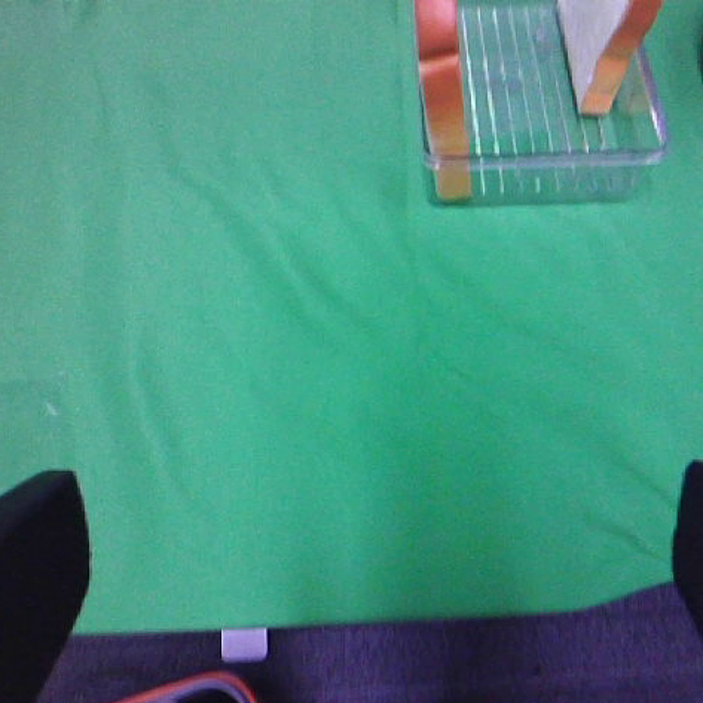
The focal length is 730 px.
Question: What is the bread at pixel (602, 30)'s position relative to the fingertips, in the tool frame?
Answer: right 131 millimeters, up 79 millimeters, forward 347 millimeters

